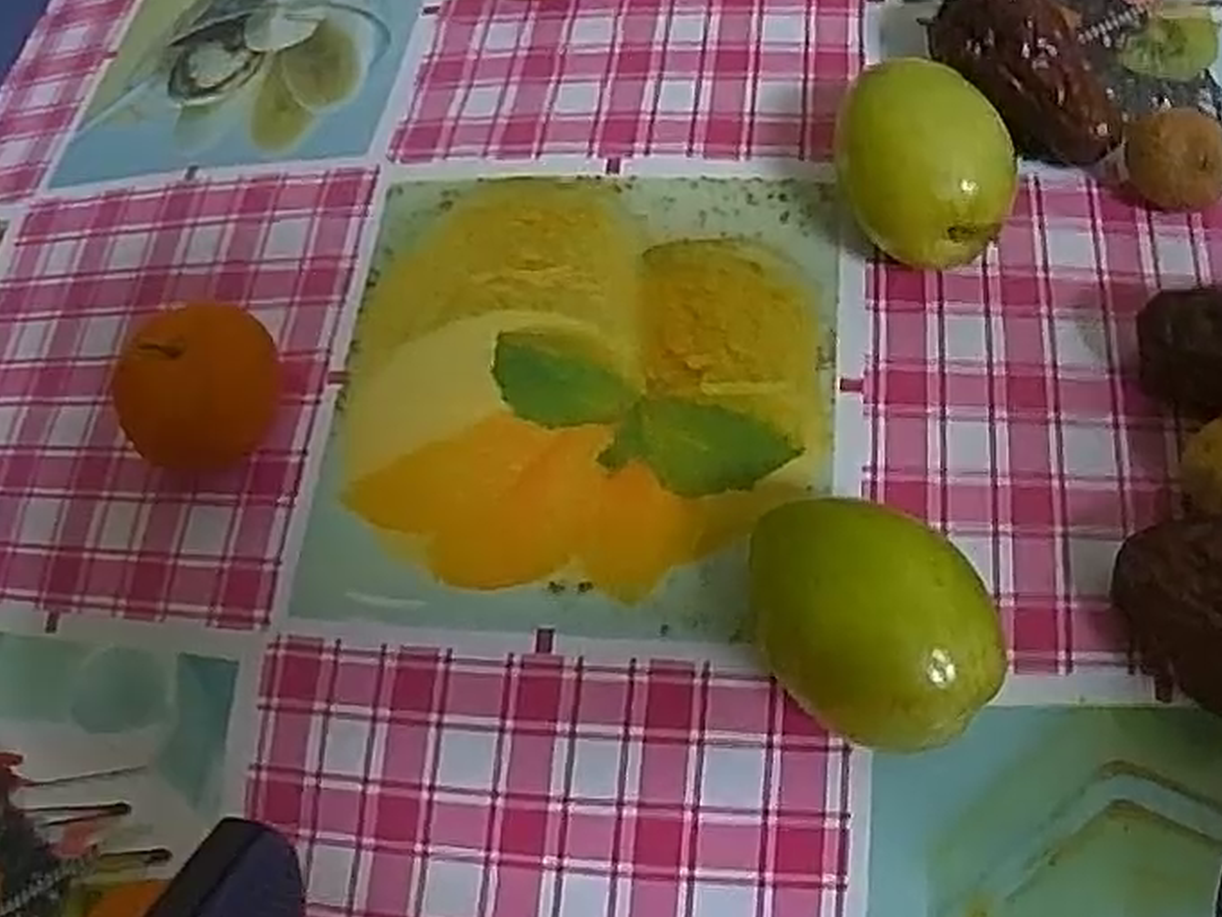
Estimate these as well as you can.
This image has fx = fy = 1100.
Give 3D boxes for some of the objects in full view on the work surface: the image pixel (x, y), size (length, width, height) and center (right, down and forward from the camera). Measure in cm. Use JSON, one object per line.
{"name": "orange fruit", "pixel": [194, 388], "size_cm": [3.5, 3.1, 3.2], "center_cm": [-9.0, -1.3, 23.4]}
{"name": "green fruit", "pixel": [926, 165], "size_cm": [3.9, 3.5, 3.4], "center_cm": [6.5, -6.0, 22.6]}

